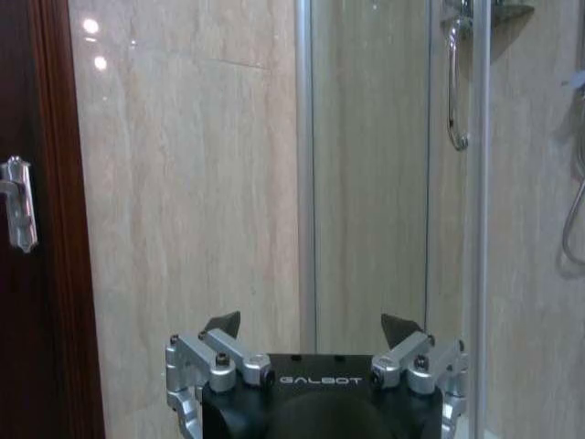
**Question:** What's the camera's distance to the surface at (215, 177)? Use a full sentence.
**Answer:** Looking through the camera, the surface at (215, 177) is about 70.2 cm away.

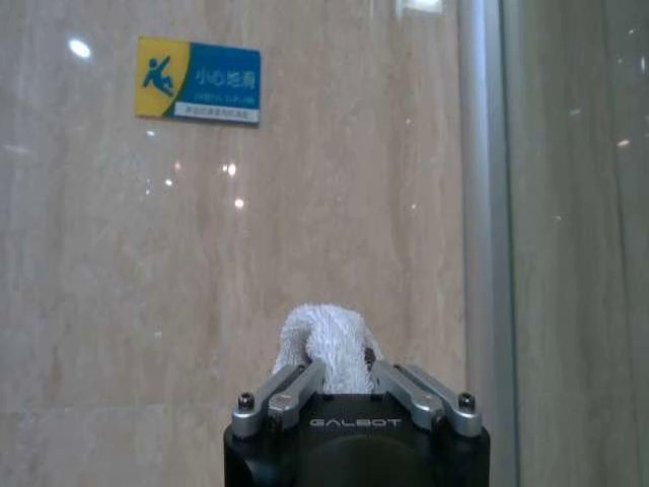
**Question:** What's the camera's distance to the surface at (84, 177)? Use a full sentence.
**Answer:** Looking through the camera, the surface at (84, 177) is about 29.9 cm away.

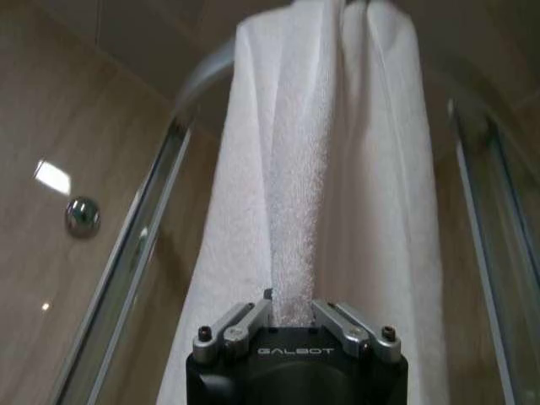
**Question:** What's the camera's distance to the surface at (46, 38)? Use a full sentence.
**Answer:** Looking through the camera, the surface at (46, 38) is about 88.9 cm away.

